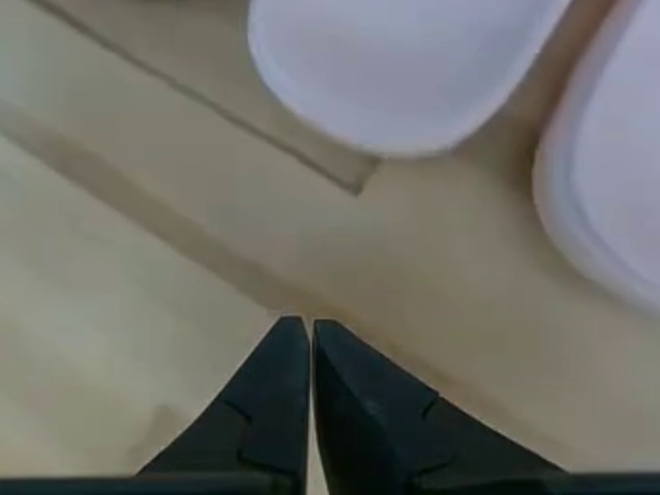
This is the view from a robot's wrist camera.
Can you tell how far the spot at (413, 167) is from the camera? Reply in plain English. About 19.1 cm from the camera.
Can you tell how far the spot at (418, 104) is from the camera? Reply in plain English. About 16.1 cm from the camera.
Can you tell how far the spot at (52, 274) is from the camera? Reply in plain English. About 19.9 cm from the camera.
Can you tell how far the spot at (600, 420) is from the camera? Reply in plain English. About 19.0 cm from the camera.
